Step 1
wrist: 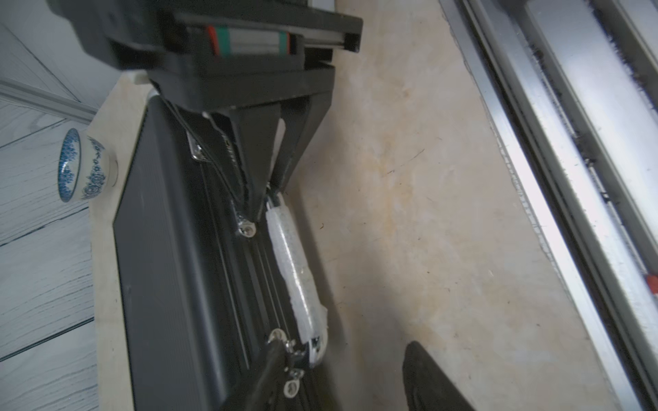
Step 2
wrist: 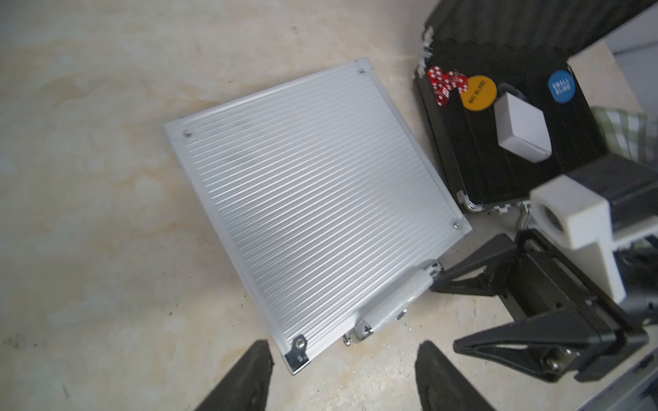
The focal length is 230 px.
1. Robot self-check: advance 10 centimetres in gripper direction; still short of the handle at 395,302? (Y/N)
N
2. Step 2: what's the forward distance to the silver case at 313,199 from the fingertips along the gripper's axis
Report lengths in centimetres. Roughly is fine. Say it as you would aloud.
twelve centimetres
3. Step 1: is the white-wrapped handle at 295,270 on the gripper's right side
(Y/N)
N
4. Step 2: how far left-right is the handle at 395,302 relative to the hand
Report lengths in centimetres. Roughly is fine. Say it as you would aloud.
right: five centimetres
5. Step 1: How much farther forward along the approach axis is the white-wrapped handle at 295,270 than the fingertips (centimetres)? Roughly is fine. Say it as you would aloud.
four centimetres
